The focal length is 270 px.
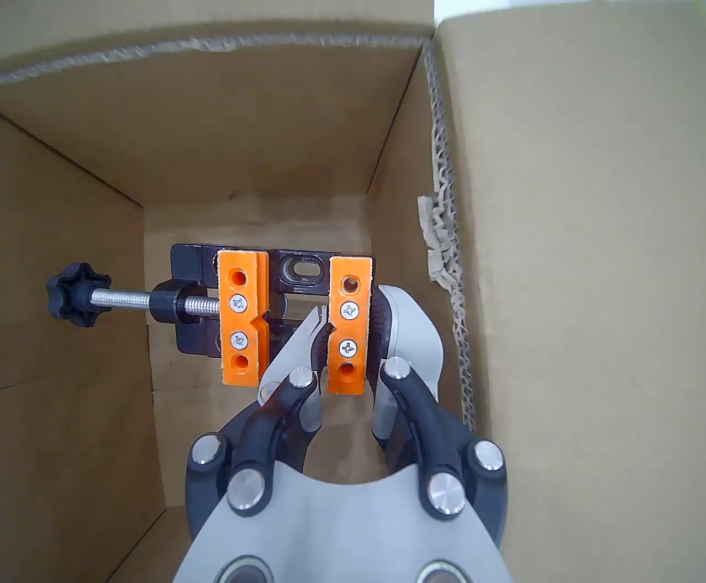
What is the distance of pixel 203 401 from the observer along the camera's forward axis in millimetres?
253

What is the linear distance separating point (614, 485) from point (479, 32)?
19.8 cm

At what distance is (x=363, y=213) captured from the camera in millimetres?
261

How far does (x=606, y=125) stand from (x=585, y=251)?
0.186ft

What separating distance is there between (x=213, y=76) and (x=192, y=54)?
1.3 cm

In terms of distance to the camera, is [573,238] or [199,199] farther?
[199,199]

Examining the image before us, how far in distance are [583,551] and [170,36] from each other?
27.4 centimetres

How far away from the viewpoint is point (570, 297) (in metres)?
0.102

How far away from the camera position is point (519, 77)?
0.106 m

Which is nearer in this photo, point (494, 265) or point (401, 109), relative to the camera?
point (494, 265)

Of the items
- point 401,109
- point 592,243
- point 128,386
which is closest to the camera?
point 592,243

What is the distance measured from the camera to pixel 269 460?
0.230 ft

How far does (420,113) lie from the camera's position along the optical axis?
0.421 ft

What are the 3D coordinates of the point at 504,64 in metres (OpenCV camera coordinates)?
(0.070, -0.103, 0.107)

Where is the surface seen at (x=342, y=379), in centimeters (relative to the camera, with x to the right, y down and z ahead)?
(-0.1, 3.3, 10.7)

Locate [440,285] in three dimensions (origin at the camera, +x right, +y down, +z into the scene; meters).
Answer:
(0.046, -0.006, 0.129)

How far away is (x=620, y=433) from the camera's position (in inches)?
3.87

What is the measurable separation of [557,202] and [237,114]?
17.0cm

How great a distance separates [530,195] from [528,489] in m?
0.116

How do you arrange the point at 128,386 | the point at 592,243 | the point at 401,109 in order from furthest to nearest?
the point at 128,386 → the point at 401,109 → the point at 592,243

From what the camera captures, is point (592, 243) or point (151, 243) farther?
point (151, 243)

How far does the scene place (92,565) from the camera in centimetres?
16.5

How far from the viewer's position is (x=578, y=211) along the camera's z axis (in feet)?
0.334
